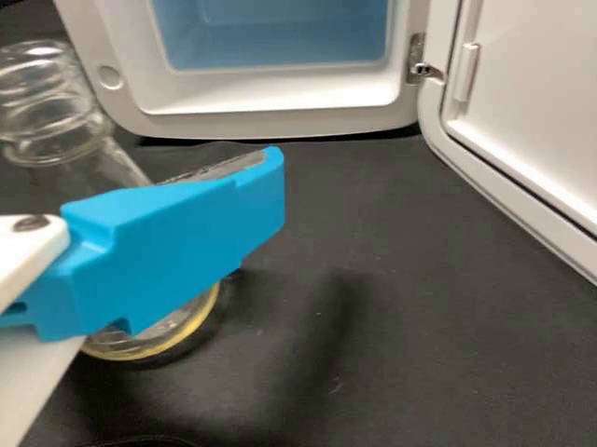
By my estimate, the point at (x=251, y=414) is 18.1 centimeters from the camera.
By my estimate, the point at (x=493, y=17) is 22.4 centimeters from the camera.
By my estimate, the point at (x=192, y=86) is 37.1 centimeters from the camera.
